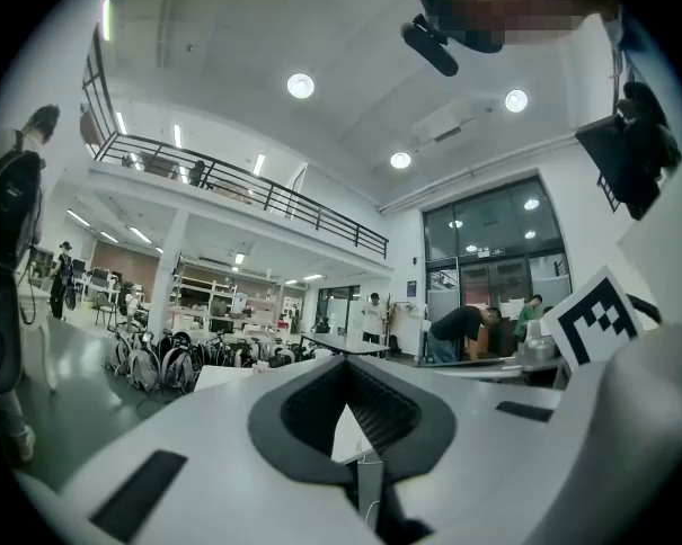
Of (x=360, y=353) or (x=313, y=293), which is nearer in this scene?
(x=360, y=353)

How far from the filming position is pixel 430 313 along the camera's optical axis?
4.129 metres

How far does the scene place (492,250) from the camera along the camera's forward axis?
3.159m

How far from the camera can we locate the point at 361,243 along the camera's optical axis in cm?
482.7

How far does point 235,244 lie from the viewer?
3990 millimetres

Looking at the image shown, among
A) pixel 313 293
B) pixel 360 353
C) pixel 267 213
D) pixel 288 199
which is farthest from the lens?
pixel 313 293

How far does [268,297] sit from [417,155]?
4.977 metres

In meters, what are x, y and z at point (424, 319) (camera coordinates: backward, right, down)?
(-3.949, 2.100, 1.180)

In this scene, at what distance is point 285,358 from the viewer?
2166 millimetres

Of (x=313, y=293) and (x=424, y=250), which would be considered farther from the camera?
(x=313, y=293)

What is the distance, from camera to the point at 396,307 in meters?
4.636

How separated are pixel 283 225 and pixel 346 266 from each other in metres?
2.096

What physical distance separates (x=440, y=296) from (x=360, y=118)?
507.6cm

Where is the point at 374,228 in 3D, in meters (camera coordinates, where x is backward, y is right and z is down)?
(-5.284, 1.078, -1.428)

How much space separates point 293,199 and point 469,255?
4.405 metres

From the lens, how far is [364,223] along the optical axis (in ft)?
16.545

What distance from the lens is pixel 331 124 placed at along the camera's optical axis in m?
3.698
